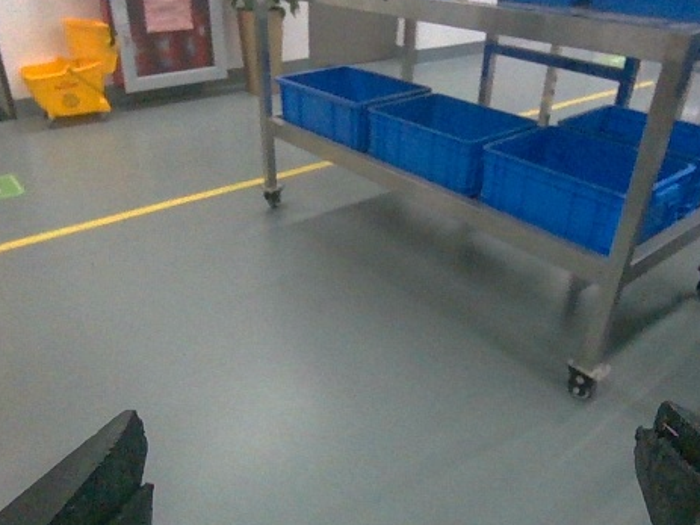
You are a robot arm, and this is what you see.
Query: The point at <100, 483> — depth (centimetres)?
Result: 8.4 cm
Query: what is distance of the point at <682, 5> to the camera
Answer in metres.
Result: 1.374 m
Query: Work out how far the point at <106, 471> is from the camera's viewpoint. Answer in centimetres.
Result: 8.4 cm
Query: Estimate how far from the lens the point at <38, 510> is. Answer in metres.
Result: 0.074 m
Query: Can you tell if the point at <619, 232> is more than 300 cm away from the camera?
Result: No
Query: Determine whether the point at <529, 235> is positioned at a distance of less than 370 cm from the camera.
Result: Yes
